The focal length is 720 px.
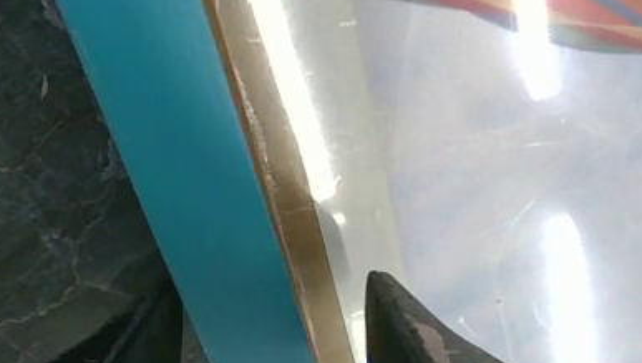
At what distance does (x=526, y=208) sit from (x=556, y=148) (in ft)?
0.05

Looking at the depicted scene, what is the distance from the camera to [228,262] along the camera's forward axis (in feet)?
0.45

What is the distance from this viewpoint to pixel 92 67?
0.379ft

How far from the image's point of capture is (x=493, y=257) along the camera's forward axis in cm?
17.5

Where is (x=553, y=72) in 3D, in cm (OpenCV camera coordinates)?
(5.0, -2.4, 16.0)

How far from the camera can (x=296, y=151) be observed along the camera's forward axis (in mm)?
144

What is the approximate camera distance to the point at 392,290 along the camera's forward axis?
0.424 feet

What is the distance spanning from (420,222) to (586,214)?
0.05m

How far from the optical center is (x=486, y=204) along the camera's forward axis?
0.551 ft

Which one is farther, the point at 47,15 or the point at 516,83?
the point at 516,83

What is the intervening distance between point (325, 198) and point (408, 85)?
0.094 feet

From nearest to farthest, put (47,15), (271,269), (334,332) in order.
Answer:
(47,15) < (271,269) < (334,332)

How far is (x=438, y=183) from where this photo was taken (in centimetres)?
16.1

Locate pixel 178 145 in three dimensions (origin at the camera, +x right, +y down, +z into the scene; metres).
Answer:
(-0.025, -0.006, 0.125)

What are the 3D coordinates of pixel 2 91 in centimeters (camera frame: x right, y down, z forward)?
(-5.6, -1.6, 12.2)

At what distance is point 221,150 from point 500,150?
6.8 centimetres

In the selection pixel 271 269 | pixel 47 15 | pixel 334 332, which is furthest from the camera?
pixel 334 332

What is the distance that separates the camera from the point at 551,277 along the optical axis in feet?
0.61

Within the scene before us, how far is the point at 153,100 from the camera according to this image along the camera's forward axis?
0.12 meters

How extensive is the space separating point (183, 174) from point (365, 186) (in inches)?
1.70

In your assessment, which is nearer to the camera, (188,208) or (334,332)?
(188,208)
